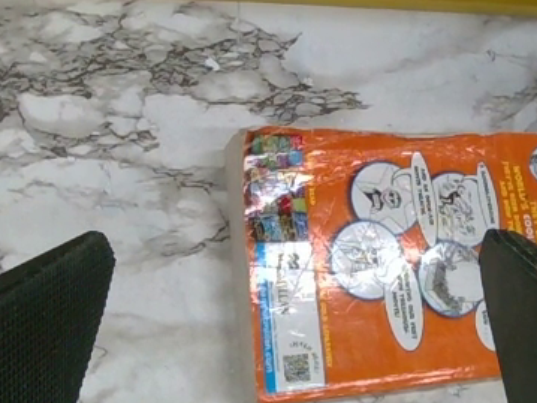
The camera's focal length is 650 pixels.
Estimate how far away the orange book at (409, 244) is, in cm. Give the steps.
Real span: about 12.5 cm
Edges: (395, 136), (428, 384)
Span in the image = sqrt((428 - 395)^2 + (384 - 136)^2) = 250 px
Distance from the camera = focal length * real span / span in the image = 650 * 12.5 / 250 = 32.5 cm
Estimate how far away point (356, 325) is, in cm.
30.7
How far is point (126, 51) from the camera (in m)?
0.343
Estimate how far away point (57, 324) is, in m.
0.117
